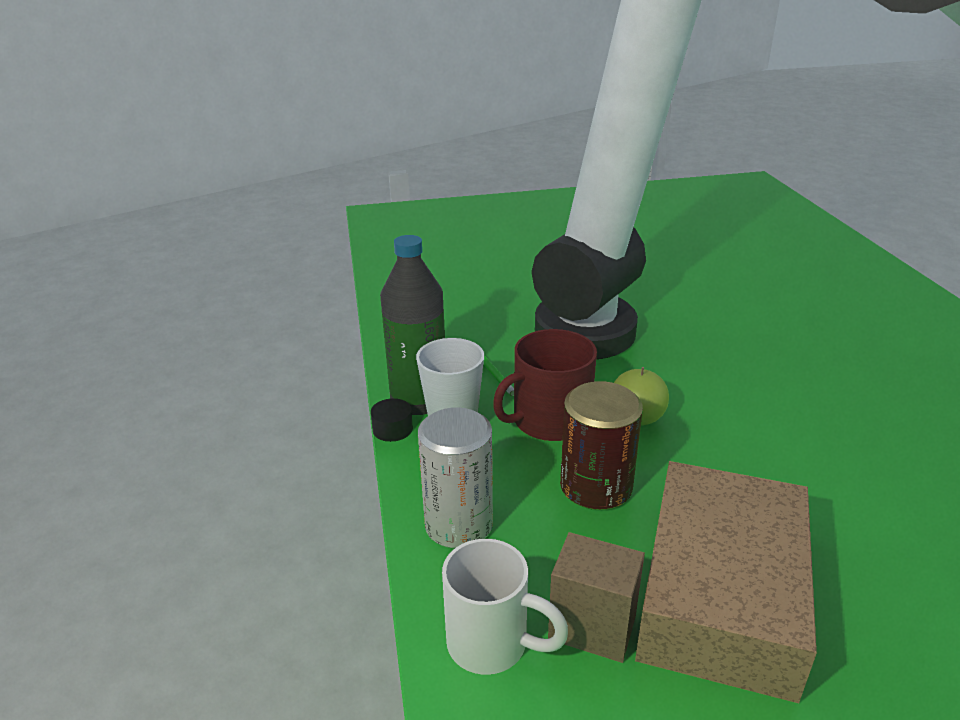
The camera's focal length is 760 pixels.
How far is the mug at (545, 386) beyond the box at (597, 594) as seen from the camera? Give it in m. 0.232 m
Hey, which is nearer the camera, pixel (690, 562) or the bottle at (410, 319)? pixel (690, 562)
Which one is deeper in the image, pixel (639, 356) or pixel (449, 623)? pixel (639, 356)
